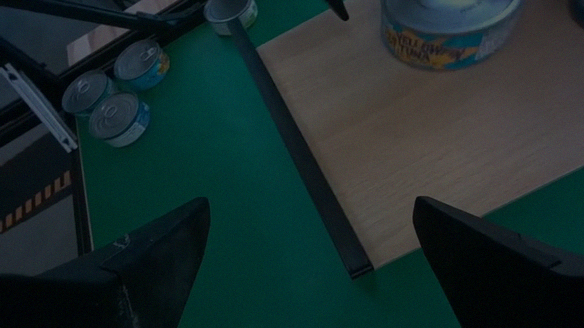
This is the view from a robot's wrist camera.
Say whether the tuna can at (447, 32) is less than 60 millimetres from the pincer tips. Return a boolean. False
